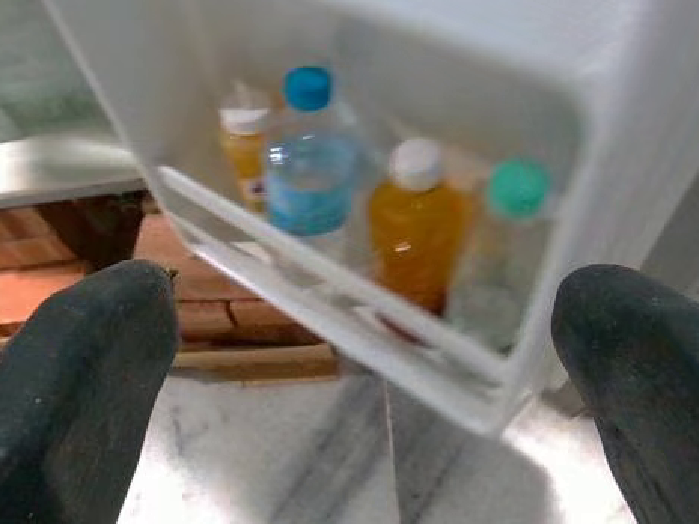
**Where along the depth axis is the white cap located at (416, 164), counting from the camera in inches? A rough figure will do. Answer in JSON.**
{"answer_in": 14}

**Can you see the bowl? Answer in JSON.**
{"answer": false}

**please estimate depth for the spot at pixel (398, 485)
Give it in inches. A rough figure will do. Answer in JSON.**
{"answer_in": 29}

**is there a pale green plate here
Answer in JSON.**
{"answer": false}

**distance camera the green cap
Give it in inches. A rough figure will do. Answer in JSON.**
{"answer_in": 13}

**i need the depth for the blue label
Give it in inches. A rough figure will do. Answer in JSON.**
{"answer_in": 17}

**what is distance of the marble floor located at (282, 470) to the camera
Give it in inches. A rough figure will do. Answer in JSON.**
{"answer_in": 29}

